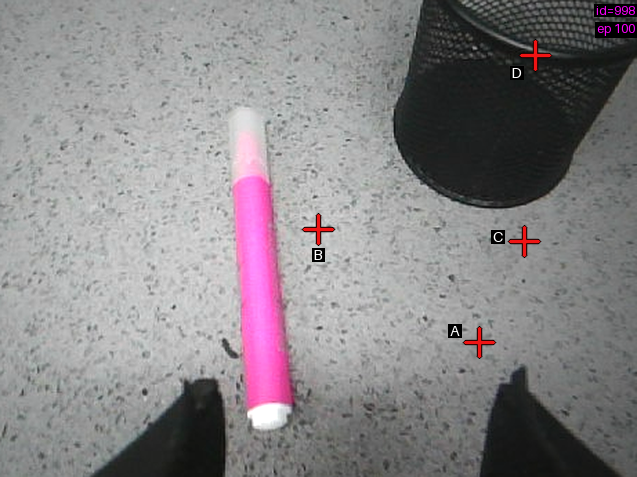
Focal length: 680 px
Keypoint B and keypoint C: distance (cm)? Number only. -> 8.5
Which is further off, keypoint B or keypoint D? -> keypoint B
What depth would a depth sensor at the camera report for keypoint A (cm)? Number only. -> 25.6
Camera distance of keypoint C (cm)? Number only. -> 27.7
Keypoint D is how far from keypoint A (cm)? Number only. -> 10.9
